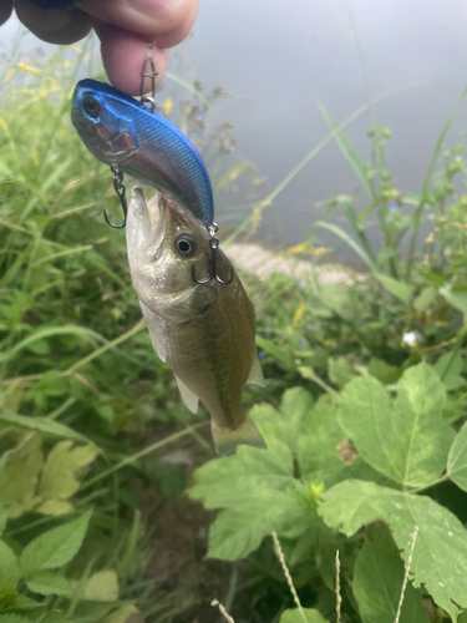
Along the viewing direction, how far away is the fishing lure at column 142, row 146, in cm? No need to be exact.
Approx. 15 centimeters
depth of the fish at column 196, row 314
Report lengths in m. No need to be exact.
Approx. 0.17 meters
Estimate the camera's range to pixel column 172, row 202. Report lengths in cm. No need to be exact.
Approx. 16 centimeters
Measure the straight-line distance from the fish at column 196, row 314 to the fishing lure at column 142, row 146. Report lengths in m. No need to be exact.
Approx. 0.07 meters
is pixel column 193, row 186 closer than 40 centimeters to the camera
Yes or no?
Yes
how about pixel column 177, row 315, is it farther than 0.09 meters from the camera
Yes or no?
Yes
